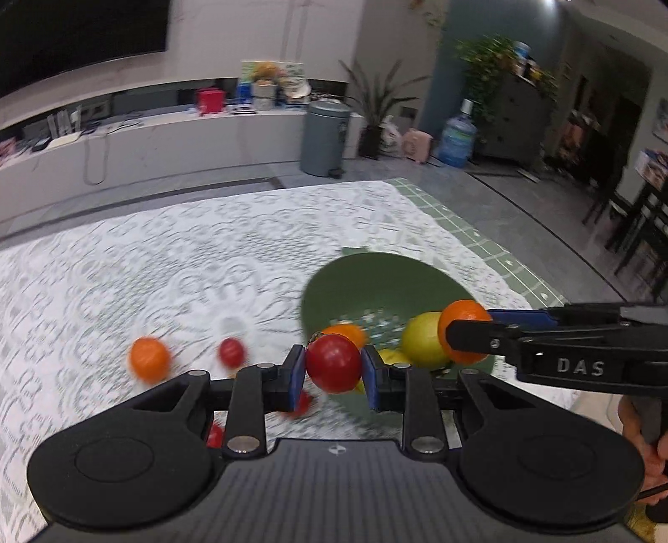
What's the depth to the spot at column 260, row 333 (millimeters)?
345 mm
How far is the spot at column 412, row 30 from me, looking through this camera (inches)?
69.4 in
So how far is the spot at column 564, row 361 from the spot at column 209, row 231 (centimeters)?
49.3 cm
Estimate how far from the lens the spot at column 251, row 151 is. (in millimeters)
1656 mm
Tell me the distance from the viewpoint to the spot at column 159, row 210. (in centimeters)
50.6 cm
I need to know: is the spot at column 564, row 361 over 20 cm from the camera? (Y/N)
N
